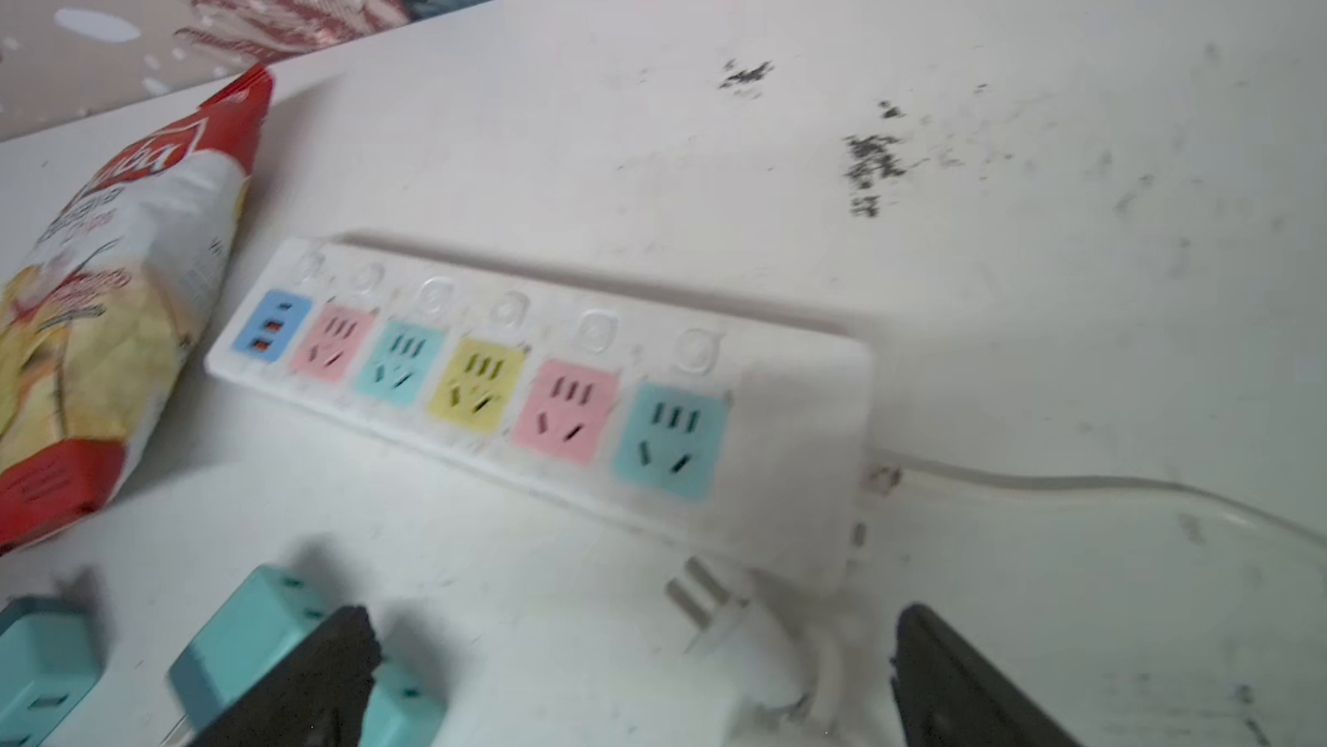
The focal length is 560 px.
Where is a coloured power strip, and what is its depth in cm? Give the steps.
Pixel: (687, 420)
Endpoints: (516, 486), (585, 290)
Size in the image = sqrt((585 - 516)^2 + (486 - 290)^2) = 208 px
Real size ≈ 7.7 cm
Depth = focal length * real size / size in the image = 560 * 7.7 / 208 = 20.7 cm
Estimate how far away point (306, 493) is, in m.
0.26
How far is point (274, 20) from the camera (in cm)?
49.0
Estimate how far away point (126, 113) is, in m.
0.51
